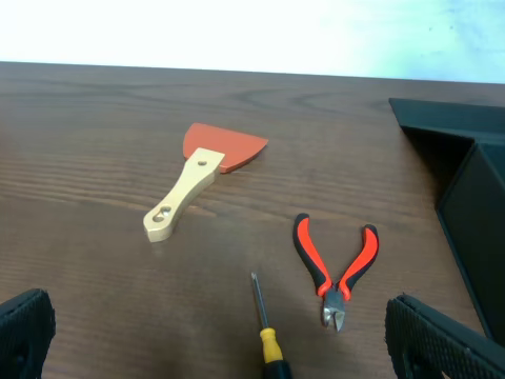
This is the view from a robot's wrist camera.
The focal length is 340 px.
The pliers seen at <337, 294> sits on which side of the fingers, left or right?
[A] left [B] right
B
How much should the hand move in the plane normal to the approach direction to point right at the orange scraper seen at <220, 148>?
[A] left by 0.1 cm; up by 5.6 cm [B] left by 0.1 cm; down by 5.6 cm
B
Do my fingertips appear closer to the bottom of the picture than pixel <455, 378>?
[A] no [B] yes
A
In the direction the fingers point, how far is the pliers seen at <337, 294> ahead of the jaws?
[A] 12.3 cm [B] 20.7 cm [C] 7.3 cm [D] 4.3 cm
A
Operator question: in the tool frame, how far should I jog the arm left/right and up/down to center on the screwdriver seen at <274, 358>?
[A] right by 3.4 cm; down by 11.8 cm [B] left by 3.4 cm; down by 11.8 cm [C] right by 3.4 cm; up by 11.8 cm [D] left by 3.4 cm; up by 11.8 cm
A
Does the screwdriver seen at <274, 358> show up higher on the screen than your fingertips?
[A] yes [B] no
B
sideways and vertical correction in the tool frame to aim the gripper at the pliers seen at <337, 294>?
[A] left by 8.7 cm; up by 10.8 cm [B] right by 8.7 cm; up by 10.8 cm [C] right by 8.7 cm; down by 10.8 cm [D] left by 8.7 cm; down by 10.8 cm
C
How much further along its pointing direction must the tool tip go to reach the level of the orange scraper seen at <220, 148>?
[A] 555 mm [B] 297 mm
B
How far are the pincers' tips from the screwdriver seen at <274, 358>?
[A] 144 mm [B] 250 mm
A
